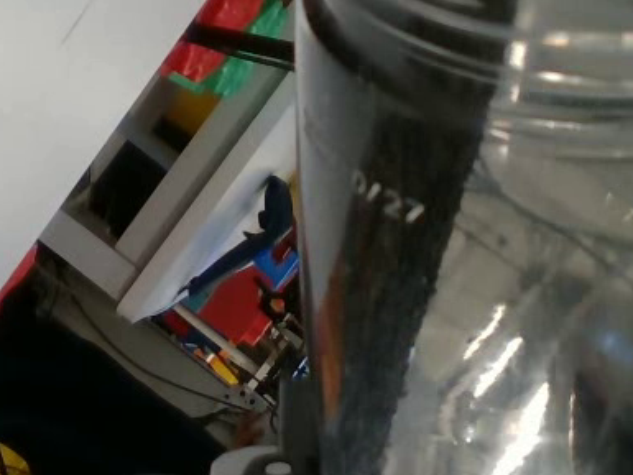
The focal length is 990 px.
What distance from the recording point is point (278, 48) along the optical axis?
0.782 meters

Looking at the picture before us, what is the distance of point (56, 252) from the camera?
3.619 feet

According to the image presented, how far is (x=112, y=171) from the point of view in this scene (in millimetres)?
2172

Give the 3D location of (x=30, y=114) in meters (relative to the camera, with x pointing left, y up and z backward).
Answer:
(0.145, 0.063, -0.500)

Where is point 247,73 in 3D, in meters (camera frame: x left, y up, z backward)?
(0.078, 0.186, -1.123)

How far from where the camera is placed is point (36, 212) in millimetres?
616

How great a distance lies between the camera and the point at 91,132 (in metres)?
0.605

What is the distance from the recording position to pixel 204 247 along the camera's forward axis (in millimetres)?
1244

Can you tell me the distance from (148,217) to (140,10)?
1.868ft

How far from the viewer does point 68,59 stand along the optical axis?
498 mm

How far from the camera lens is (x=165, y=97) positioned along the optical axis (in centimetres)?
225.4

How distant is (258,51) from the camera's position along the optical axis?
0.784 m

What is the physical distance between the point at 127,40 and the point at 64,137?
67 millimetres

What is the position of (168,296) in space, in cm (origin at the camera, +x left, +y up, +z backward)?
(18.2, -7.3, -121.6)
